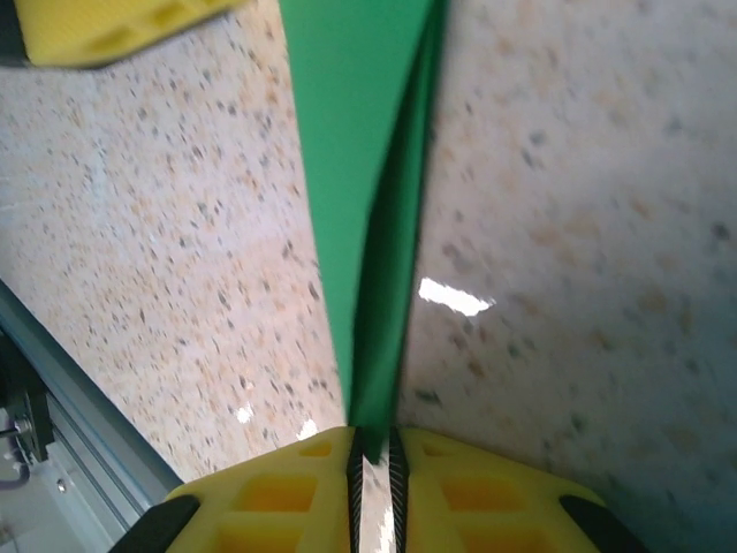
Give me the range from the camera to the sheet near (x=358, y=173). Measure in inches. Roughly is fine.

3 inches

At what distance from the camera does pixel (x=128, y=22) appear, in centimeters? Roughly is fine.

8 centimeters

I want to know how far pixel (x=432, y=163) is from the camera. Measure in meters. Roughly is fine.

0.07 meters

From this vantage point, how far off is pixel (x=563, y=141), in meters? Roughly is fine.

0.06 meters

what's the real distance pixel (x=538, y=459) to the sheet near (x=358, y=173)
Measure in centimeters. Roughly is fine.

6 centimeters

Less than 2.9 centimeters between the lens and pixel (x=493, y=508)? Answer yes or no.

no

